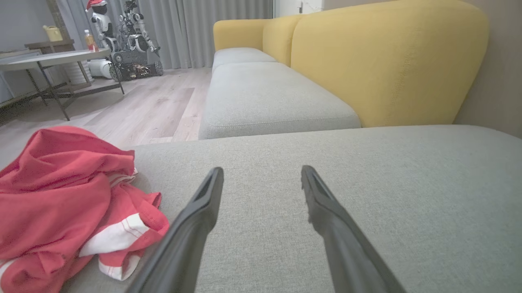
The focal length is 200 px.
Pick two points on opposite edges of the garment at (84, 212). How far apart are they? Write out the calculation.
Real size ≈ 15.4 cm
Edge pixels: (84, 130), (84, 265)
Size in pixels = 265 − 130 = 135 px
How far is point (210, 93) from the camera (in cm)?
88.3
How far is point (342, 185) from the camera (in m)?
0.305
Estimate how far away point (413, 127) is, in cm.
51.7
